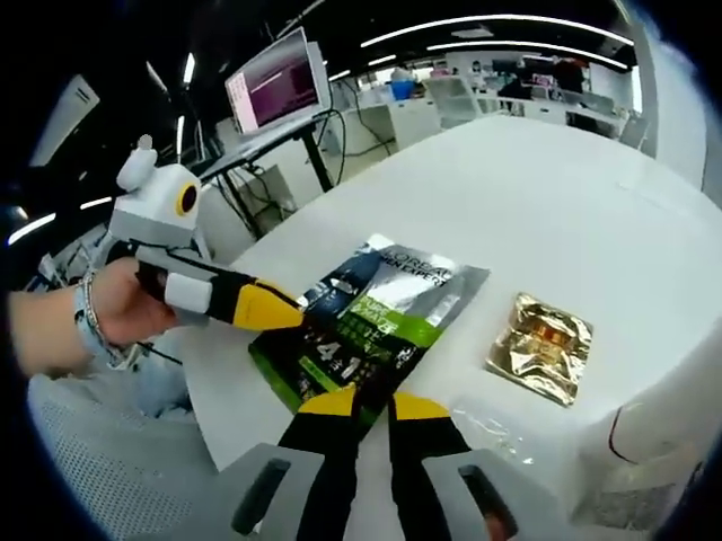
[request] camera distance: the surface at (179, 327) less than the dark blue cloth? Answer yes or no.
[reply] I can't find the dark blue cloth in this picture.
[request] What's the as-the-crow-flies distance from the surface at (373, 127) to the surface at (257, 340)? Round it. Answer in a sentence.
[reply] It comes to 339 centimetres.
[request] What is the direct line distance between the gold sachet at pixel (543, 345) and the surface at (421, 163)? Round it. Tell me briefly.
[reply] approx 35 centimetres
